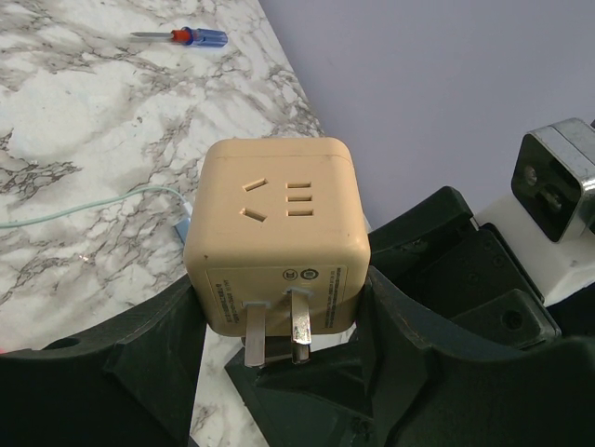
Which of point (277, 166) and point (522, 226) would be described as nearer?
point (277, 166)

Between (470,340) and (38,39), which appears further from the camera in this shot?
(38,39)

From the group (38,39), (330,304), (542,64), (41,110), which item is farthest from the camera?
(542,64)

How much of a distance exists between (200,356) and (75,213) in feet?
0.848

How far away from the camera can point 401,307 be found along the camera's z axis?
0.100m

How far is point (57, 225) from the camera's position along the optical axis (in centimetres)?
30.7

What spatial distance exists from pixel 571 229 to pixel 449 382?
0.441 ft

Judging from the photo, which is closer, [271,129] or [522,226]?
[522,226]

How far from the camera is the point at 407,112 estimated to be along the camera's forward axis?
74.6 cm

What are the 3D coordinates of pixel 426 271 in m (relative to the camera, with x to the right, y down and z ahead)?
(0.070, 0.024, 0.203)

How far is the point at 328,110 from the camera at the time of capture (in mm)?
813

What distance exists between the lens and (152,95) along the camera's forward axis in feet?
1.447

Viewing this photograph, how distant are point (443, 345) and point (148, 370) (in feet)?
0.218

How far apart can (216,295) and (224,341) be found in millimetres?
313

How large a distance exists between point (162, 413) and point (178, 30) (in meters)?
0.533

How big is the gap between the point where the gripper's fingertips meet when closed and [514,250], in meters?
0.118

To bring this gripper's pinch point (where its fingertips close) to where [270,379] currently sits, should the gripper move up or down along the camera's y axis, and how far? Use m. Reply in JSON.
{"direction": "down", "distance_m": 0.049}

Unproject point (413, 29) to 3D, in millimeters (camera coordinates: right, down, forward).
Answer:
(215, -379, 691)

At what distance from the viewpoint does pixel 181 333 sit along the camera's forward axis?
10.9 cm

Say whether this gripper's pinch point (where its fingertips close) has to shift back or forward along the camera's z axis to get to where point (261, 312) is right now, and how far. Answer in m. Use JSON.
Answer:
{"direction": "back", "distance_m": 0.031}

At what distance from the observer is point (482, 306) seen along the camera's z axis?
157mm

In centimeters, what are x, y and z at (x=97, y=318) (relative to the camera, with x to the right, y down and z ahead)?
(-17.3, 7.6, 30.7)

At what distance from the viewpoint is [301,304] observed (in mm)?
115

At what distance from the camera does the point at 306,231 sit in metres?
0.108

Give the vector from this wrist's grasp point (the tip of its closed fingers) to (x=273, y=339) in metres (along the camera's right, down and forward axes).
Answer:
(-0.004, 0.027, 0.001)

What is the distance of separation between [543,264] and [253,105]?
21.02 inches

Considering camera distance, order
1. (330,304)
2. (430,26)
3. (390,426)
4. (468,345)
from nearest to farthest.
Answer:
1. (468,345)
2. (390,426)
3. (330,304)
4. (430,26)
